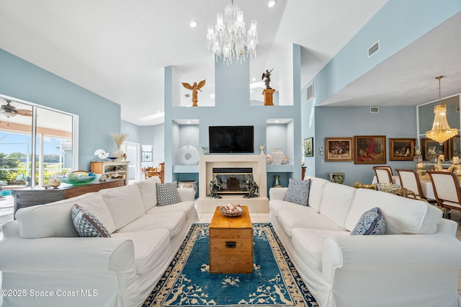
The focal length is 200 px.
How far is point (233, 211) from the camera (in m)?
2.499
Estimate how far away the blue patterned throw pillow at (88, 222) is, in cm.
156.1
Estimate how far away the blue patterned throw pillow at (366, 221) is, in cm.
160.2
